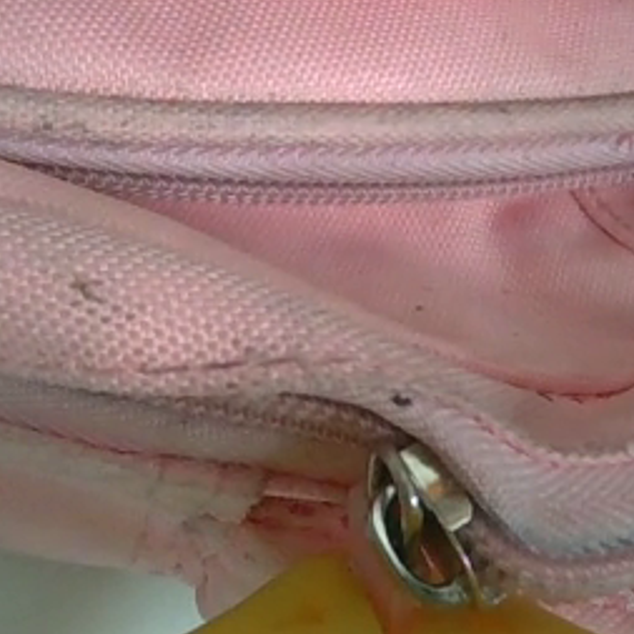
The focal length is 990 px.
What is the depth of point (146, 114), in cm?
8.3
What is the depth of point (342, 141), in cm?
8.9
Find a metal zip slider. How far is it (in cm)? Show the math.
Position in the image: (419, 509)
Opposite edges: (399, 450), (449, 608)
Size in pixels = √((449 − 399)² + (608 − 450)²) = 166 px
Real size ≈ 1.2 cm
Depth = focal length × real size ÷ size in pixels = 990 × 1.2 ÷ 166 = 7.2 cm
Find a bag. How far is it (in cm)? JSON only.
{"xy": [164, 88], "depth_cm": 8.4}
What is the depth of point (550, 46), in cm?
10.1
